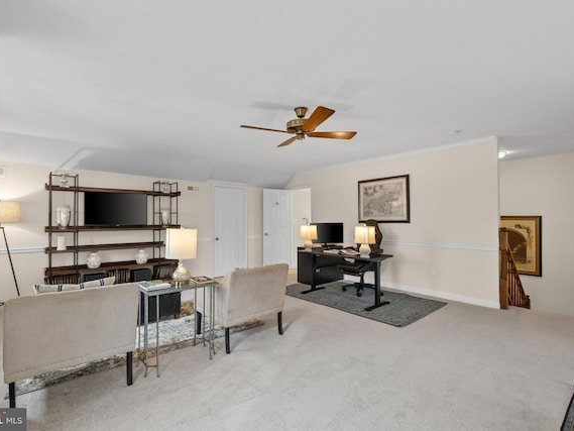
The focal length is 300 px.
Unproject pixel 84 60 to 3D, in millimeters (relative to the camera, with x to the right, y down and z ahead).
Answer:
(-1456, -1113, 2149)

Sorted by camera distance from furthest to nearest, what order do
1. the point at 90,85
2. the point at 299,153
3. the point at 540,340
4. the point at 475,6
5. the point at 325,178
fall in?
the point at 325,178 > the point at 299,153 > the point at 540,340 > the point at 90,85 > the point at 475,6

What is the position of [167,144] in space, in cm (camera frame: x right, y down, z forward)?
(-183, -108, 463)

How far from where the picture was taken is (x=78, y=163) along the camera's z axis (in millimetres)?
4871

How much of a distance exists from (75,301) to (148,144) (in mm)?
3107

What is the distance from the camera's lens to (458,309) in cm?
433

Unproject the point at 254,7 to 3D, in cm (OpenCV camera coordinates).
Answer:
(-18, -113, 166)

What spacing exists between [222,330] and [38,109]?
10.1ft

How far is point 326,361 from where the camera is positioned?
278cm

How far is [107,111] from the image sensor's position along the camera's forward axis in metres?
3.18

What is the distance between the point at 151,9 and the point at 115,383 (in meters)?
2.66

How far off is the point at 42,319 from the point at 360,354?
102 inches

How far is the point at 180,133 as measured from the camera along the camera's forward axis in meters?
4.06

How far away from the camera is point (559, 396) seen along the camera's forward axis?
228 cm

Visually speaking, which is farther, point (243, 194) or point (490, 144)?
point (243, 194)

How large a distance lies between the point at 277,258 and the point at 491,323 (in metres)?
4.77

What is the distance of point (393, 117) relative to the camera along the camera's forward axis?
349 cm

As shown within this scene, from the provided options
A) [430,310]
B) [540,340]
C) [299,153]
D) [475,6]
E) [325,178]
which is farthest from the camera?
[325,178]

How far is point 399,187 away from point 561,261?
313 cm

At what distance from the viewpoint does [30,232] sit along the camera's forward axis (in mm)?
4602

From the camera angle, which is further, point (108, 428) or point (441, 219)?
point (441, 219)

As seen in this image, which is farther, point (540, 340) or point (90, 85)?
point (540, 340)

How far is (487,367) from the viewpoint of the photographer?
8.82ft
